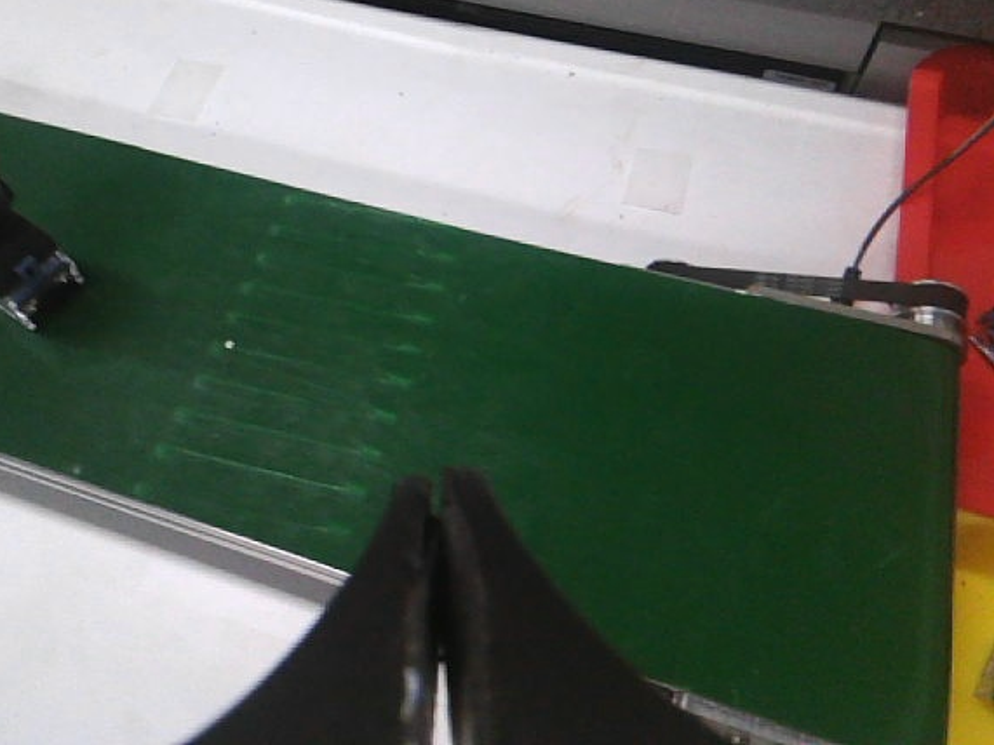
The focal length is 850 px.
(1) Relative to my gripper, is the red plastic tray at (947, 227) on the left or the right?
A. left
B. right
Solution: B
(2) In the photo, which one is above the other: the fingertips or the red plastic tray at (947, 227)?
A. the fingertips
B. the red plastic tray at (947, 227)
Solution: B
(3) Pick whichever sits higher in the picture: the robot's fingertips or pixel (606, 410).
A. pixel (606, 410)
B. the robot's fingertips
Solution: A
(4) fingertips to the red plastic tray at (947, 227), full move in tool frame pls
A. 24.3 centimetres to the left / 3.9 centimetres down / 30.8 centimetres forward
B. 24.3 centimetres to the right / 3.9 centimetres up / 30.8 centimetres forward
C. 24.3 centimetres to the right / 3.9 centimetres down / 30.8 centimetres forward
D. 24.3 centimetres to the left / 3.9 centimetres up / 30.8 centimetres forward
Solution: C
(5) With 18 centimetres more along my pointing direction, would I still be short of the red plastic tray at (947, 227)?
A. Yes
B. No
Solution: A
